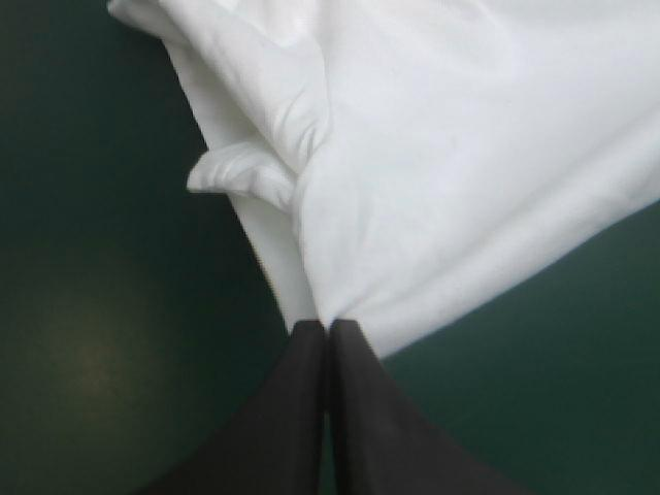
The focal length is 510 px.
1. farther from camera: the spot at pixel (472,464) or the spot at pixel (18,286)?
The spot at pixel (18,286)
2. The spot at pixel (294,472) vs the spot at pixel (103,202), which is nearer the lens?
The spot at pixel (294,472)
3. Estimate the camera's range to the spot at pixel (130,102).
Approximately 26.6 cm
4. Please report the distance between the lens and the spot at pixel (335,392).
Approximately 9.7 cm
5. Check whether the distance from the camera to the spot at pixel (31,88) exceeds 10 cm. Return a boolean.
True
